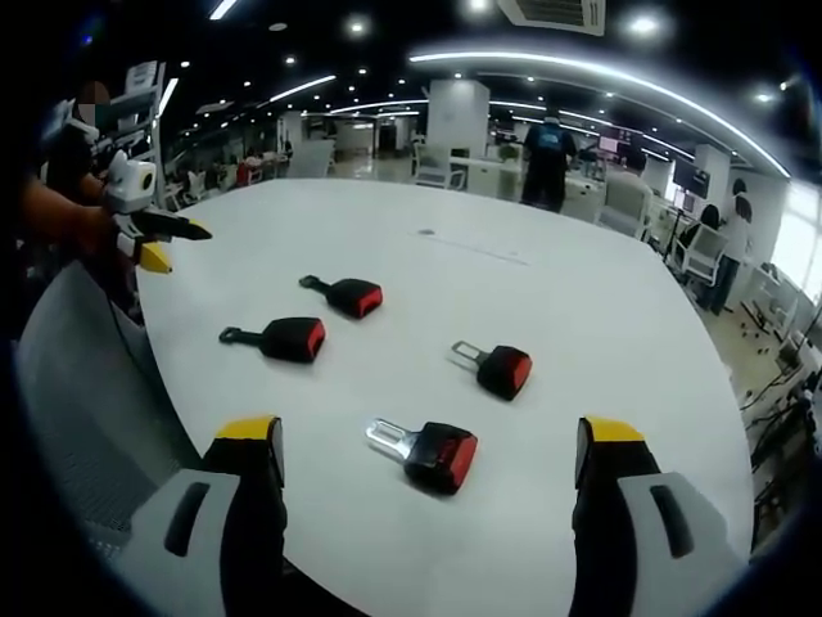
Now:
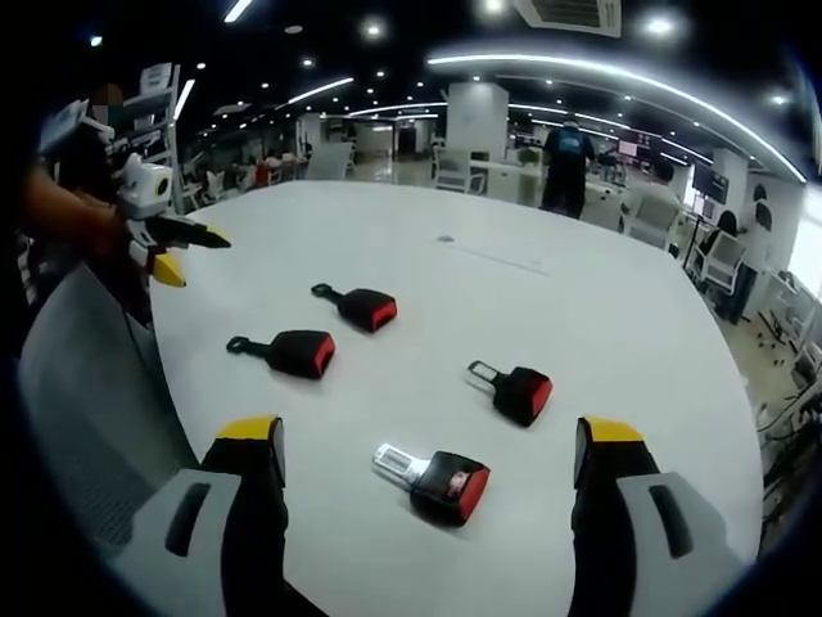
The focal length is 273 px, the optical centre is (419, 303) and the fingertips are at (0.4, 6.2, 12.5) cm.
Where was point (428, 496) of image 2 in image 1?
[420, 464]
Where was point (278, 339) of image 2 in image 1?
[270, 327]
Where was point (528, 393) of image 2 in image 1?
[509, 369]
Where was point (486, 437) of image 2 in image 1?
[471, 409]
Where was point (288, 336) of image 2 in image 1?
[280, 323]
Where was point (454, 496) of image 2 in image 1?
[445, 463]
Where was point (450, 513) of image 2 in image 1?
[442, 480]
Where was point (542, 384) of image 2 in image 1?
[522, 361]
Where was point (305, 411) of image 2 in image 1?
[298, 394]
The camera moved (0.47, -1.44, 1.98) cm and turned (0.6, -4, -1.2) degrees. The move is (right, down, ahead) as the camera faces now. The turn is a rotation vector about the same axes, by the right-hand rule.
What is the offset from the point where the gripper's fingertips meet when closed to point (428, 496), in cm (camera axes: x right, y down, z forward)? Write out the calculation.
Match in image 1: (420, 464)
Lens distortion: too large to triangulate
Depth ≈ 15.7 cm
Right of the camera ≈ 0.6 cm
Down from the camera ≈ 13.6 cm
From the fingertips = (right, down, depth) − fingertips = (0.6, 13.6, 15.7) − (0.4, 6.2, 12.5) = (0.2, 7.4, 3.2) cm
Between the fingers? no
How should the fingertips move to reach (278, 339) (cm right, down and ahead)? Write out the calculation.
Match in image 1: (270, 327)
Lens distortion: too large to triangulate
Depth ≈ 29.3 cm
Right of the camera ≈ -17.0 cm
Down from the camera ≈ 4.4 cm
From the fingertips = (right, down, depth) − fingertips = (-17.0, 4.4, 29.3) − (0.4, 6.2, 12.5) = (-17.4, -1.8, 16.8) cm
Between the fingers? no
